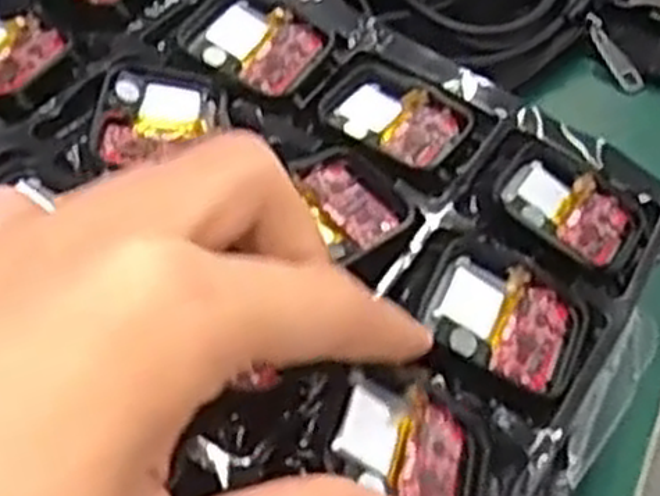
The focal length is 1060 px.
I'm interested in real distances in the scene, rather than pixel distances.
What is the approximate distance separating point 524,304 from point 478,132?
6.8 centimetres

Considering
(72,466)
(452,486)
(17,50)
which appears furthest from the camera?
(17,50)

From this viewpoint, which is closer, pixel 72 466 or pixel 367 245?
pixel 72 466

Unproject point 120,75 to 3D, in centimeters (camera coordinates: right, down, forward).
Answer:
(-6.2, -5.1, 31.5)

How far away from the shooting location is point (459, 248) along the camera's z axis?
28.3cm

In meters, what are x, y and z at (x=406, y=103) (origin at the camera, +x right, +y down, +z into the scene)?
(0.024, -0.046, 0.334)

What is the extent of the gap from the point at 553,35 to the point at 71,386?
36.8 cm

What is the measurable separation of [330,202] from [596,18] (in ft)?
0.81

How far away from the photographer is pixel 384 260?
29.3 centimetres

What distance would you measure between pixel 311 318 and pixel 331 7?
175 mm

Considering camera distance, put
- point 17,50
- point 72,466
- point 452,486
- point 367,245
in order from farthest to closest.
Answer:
point 17,50 → point 367,245 → point 452,486 → point 72,466

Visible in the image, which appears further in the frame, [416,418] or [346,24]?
[346,24]

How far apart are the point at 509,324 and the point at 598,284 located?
0.03 m

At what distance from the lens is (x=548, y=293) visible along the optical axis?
0.29 metres

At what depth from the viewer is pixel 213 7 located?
33.7 centimetres

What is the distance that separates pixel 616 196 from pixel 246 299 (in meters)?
0.17

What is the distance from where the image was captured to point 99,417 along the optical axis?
0.534 ft

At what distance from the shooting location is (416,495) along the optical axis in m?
0.24

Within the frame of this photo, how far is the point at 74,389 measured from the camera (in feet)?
0.53

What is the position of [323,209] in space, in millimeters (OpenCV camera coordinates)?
(-2, -11, 299)

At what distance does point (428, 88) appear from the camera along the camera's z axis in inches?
13.18

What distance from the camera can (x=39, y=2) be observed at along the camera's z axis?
34.0cm

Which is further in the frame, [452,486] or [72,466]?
[452,486]
